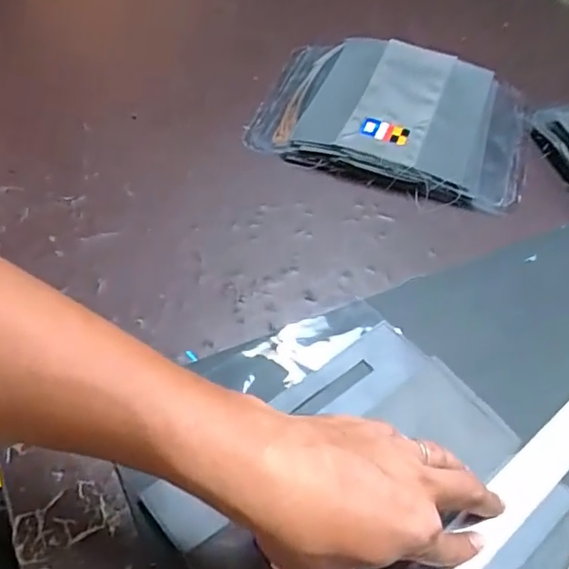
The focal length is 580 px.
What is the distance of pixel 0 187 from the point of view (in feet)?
1.723

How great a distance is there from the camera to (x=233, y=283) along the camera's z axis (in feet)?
1.526

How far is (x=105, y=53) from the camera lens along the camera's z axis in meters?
1.069

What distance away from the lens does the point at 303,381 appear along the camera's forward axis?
0.409 meters

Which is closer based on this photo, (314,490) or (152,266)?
(314,490)

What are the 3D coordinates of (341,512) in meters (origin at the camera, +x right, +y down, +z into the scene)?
(0.026, 0.102, 0.260)

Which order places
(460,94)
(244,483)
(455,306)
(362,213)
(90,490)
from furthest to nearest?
(460,94) → (362,213) → (455,306) → (90,490) → (244,483)

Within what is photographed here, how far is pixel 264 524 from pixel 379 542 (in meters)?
0.056

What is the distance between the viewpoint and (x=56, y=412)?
0.256 m

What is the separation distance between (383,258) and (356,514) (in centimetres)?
27.2

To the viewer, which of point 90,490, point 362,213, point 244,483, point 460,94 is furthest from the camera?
point 460,94

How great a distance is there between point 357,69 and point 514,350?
1.205 ft

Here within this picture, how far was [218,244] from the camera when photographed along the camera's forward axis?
494 mm

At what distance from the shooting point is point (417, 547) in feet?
0.907

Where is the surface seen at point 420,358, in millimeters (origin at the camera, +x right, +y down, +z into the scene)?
(100, 55, 427)

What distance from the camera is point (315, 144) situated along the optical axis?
573 millimetres

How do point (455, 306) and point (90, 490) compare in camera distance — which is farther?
point (455, 306)

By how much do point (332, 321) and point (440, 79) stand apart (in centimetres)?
36.3

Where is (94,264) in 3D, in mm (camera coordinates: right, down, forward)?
(-158, -16, 480)

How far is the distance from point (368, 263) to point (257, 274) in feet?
0.316

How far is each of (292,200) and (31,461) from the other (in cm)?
30.5

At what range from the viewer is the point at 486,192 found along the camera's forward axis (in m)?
0.554

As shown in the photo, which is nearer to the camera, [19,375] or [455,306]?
[19,375]
